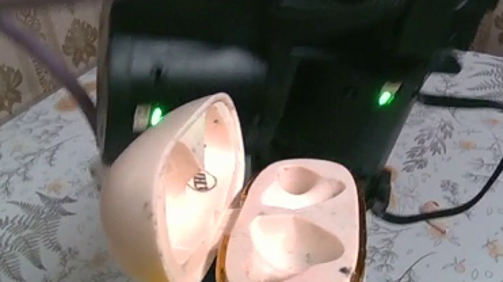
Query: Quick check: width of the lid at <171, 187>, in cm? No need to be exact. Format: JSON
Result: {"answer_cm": 2}
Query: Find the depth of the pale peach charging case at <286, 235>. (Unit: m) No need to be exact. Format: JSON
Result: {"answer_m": 0.08}
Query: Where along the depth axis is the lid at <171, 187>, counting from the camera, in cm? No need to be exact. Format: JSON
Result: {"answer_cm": 8}
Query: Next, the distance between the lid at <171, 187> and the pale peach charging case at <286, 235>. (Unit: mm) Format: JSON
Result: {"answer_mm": 20}
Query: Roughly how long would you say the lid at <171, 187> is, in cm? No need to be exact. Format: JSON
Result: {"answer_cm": 3}
